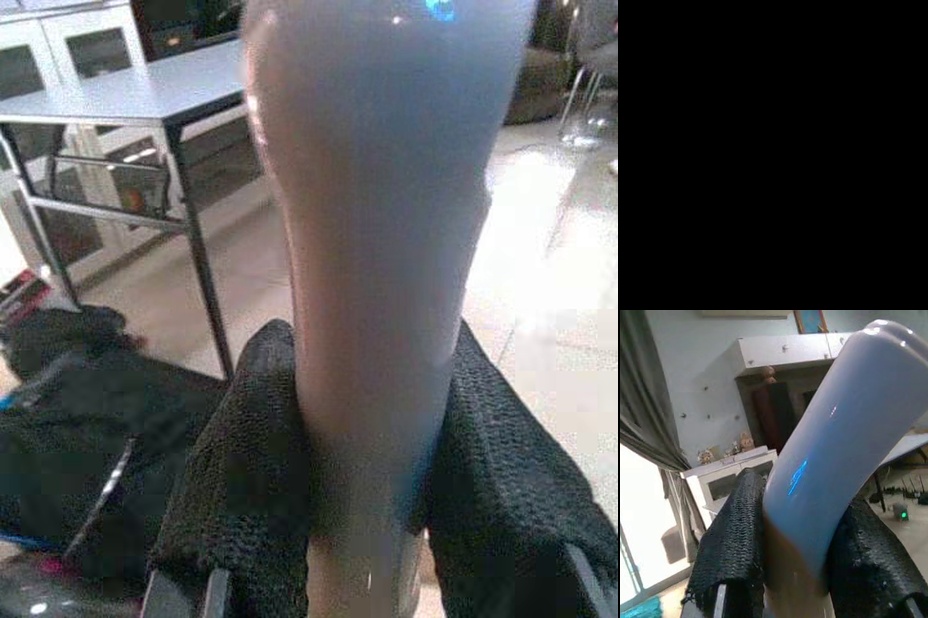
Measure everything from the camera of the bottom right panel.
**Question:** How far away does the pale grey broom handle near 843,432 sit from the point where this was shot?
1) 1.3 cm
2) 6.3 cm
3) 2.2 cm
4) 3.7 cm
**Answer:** 2) 6.3 cm

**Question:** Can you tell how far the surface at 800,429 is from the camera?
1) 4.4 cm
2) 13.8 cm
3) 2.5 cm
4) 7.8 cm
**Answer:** 4) 7.8 cm

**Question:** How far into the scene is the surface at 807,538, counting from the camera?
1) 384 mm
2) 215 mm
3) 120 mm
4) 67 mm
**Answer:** 4) 67 mm

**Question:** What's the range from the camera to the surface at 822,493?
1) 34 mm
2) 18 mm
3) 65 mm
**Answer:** 3) 65 mm

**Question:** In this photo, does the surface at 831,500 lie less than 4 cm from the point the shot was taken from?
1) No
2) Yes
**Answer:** 1) No

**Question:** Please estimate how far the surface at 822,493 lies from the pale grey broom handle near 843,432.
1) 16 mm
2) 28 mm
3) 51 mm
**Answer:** 1) 16 mm

